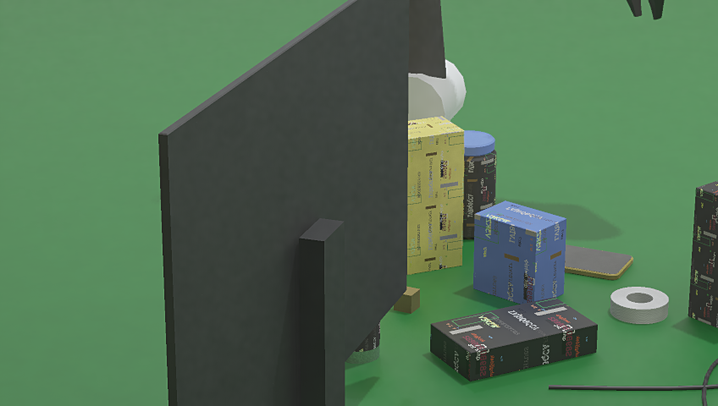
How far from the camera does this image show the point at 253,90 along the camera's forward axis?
172.6 cm

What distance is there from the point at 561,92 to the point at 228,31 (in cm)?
67.1

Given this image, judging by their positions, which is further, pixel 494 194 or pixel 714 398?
pixel 494 194

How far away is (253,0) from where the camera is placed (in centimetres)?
379.0

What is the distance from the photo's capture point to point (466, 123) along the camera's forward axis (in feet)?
10.145

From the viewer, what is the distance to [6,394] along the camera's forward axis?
2.199m

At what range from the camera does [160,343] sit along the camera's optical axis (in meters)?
2.325

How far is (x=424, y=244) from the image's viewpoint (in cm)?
251.4

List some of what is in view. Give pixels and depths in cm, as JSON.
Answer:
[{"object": "box", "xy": [513, 338], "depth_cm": 225.0}]

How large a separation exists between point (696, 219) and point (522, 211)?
0.218m

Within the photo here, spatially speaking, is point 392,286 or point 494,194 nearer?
point 392,286

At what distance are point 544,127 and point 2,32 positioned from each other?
106.7 centimetres

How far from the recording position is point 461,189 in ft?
8.236

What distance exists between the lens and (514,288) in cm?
243.0

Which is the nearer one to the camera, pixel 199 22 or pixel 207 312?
pixel 207 312

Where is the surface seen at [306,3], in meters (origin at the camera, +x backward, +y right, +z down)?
(-3.766, -0.098, -0.374)

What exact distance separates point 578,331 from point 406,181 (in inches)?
10.97

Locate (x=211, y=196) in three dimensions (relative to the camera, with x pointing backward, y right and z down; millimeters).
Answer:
(-1665, -123, -5)
